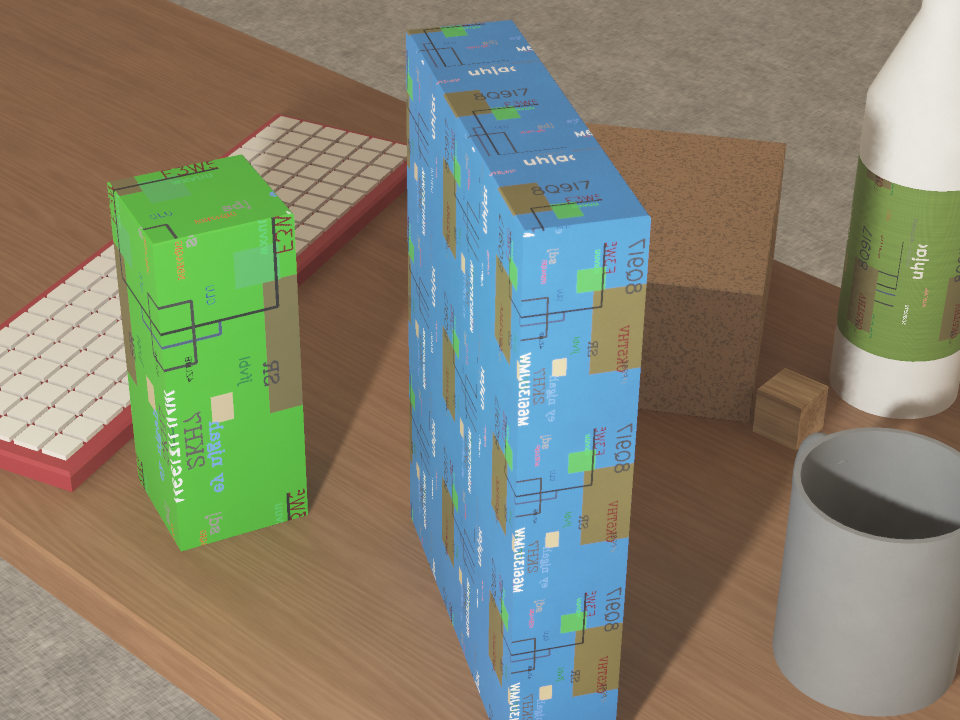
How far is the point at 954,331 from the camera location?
1093mm

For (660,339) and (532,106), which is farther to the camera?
(660,339)

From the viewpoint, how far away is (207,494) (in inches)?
39.21

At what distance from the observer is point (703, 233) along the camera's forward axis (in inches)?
44.12

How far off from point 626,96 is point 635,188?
2.113 metres

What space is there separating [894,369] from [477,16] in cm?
251.4

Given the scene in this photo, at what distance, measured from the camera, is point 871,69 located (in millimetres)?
3349

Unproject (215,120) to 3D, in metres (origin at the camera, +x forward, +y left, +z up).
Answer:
(1.433, 0.197, 0.179)

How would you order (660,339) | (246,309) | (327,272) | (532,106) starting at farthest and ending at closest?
1. (327,272)
2. (660,339)
3. (246,309)
4. (532,106)

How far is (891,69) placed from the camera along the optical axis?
3.387 ft

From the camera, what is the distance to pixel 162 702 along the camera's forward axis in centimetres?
200.9

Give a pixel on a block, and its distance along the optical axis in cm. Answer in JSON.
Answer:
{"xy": [790, 408], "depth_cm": 108.0}

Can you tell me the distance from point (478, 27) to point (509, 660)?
28.8 cm

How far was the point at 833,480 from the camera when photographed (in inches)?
36.91

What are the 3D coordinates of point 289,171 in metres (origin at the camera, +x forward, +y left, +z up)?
(1.330, 0.132, 0.131)

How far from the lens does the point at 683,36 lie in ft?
11.342

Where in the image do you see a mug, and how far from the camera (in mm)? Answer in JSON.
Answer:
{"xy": [868, 589], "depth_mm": 872}

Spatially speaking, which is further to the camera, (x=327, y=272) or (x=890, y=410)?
(x=327, y=272)

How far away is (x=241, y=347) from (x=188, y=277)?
5.3 cm
